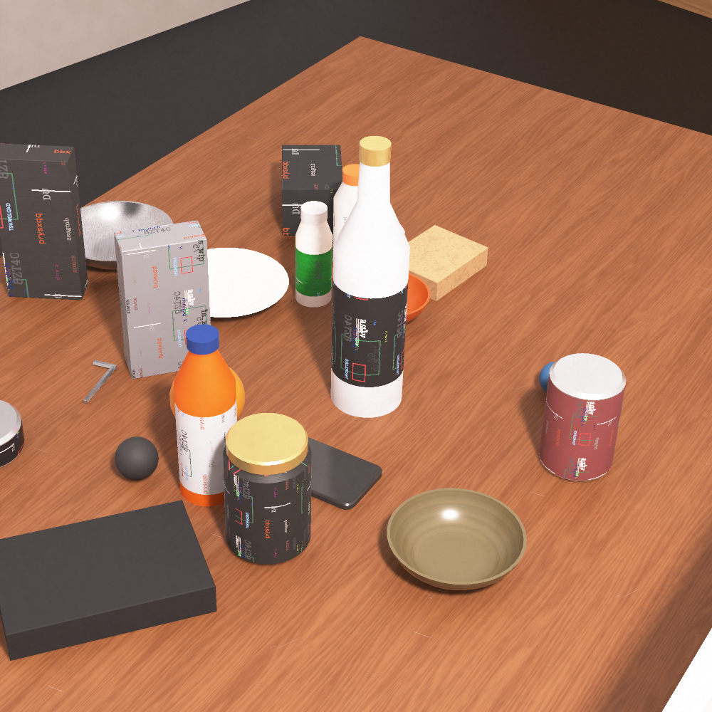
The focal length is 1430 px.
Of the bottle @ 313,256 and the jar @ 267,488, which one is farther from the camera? the bottle
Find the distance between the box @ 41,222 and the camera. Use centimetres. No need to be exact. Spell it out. one hundred sixty centimetres
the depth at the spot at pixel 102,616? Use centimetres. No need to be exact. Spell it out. one hundred twenty-two centimetres
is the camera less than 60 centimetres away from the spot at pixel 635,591 no
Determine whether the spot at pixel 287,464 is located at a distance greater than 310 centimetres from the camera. no
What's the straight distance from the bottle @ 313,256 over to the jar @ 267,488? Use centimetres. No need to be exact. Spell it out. forty-three centimetres
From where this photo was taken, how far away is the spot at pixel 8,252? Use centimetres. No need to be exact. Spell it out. one hundred sixty-two centimetres
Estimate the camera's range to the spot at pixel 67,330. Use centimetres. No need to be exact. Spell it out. one hundred sixty-one centimetres
